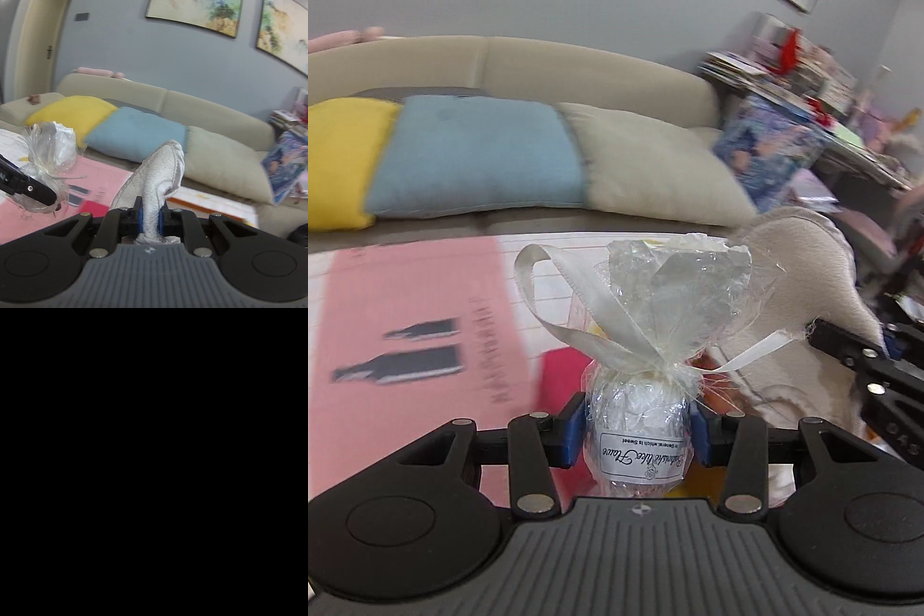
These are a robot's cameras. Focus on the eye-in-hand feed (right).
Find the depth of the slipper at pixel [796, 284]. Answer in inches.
Approximately 7.4 inches.
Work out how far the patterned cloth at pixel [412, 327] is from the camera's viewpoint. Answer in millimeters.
I'd estimate 394 millimeters.
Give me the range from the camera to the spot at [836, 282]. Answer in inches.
The camera is 6.7 inches from the spot at [836, 282].
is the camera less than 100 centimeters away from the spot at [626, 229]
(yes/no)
yes
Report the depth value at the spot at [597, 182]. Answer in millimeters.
629 millimeters from the camera.
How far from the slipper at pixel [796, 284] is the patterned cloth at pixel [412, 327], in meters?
About 0.419 meters, straight-line.
